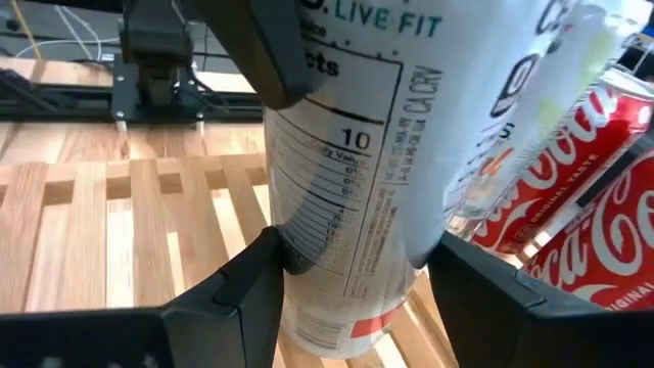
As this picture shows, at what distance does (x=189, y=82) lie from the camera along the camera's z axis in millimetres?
549

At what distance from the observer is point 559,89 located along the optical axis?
0.413 feet

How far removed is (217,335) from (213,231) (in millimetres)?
139

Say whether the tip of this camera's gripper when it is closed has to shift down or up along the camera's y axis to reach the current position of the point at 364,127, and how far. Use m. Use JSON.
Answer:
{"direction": "up", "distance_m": 0.028}

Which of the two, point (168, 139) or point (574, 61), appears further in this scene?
point (168, 139)

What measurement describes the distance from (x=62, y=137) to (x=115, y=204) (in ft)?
1.16

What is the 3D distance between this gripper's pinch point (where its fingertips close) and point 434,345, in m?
0.10

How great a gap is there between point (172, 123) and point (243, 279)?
50.9cm

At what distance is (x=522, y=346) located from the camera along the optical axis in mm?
60

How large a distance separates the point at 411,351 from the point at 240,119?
0.49 metres

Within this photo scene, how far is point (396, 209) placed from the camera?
0.07 m

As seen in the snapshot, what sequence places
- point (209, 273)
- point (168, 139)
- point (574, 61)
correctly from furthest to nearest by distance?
point (168, 139), point (209, 273), point (574, 61)

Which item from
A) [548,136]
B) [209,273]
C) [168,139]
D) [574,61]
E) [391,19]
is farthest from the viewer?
[168,139]

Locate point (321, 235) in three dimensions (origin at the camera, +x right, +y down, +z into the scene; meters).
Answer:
(-0.003, 0.012, 0.078)

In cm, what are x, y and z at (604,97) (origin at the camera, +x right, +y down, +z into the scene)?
(13.1, -4.2, 15.8)

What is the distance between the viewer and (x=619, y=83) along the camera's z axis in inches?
6.38

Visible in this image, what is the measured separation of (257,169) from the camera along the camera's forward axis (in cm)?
23.3

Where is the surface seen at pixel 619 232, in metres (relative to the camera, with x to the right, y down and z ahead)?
(0.126, 0.021, 0.144)

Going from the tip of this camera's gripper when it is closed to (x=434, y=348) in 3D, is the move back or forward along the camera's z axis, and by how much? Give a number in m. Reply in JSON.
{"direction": "forward", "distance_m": 0.057}

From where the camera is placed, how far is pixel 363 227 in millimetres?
73

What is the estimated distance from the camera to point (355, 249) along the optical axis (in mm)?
78

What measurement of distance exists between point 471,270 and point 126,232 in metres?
0.17

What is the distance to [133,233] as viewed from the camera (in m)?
0.17

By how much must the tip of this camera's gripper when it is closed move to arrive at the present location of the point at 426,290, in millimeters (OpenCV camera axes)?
(44, 44, 83)

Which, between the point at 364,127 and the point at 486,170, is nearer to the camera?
the point at 364,127

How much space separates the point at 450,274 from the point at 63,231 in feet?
0.59

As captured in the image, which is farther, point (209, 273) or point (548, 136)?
point (209, 273)
